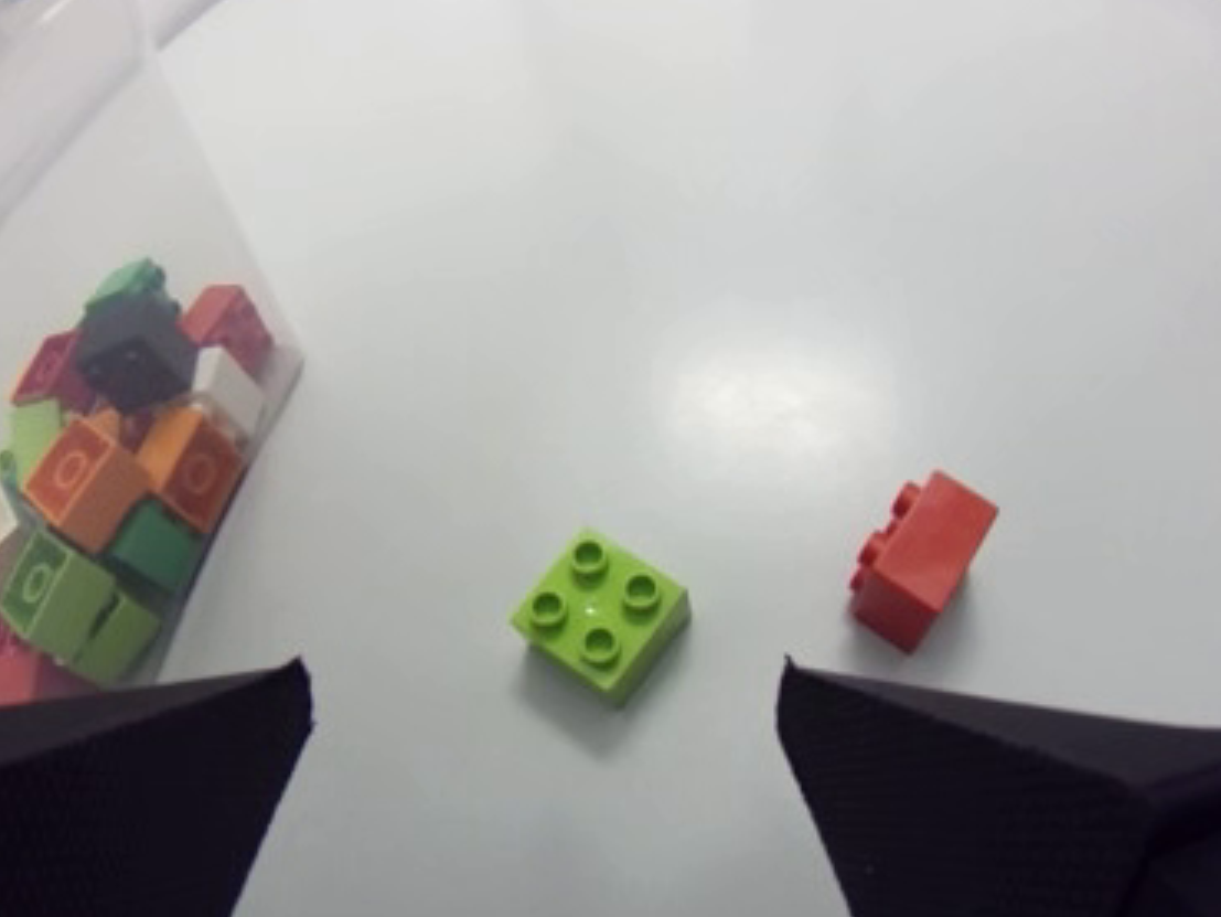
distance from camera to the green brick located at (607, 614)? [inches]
6.9 inches
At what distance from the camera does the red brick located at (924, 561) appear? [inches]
5.9 inches
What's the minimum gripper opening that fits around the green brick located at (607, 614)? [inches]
1.3 inches
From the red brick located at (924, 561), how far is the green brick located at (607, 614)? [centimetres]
7.5 centimetres
